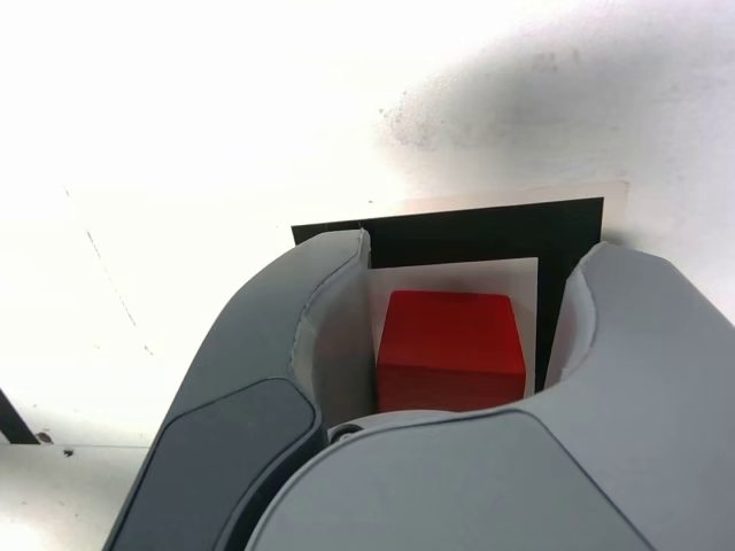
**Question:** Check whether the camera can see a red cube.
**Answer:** Yes

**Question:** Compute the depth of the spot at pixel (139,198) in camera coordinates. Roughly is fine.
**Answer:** 16 centimeters

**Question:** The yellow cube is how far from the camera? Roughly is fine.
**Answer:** I can't answer that: there isn't a yellow cube in the photo.

